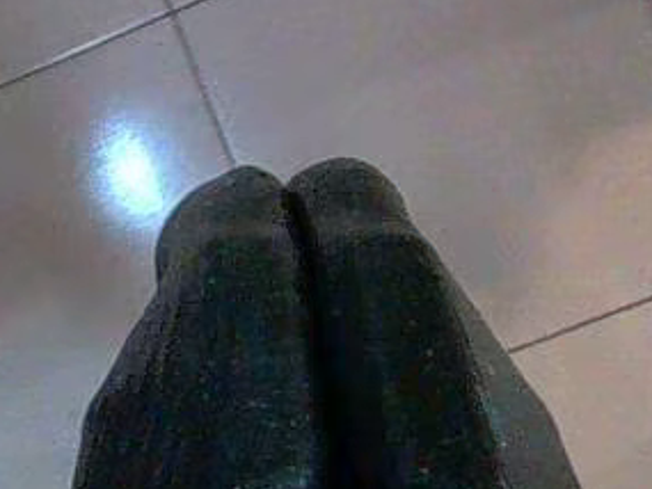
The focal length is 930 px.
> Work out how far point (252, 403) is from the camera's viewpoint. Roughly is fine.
Depth: 0.06 meters.
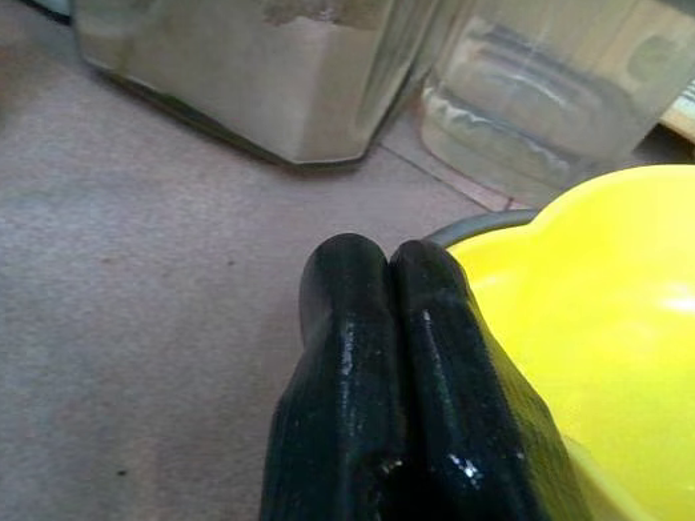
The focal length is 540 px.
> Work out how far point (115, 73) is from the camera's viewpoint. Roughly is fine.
Depth: 0.18 meters.
